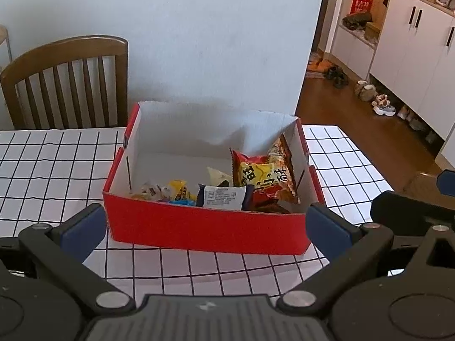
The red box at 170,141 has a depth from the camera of 0.561 meters.
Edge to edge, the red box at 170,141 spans 0.277 meters.
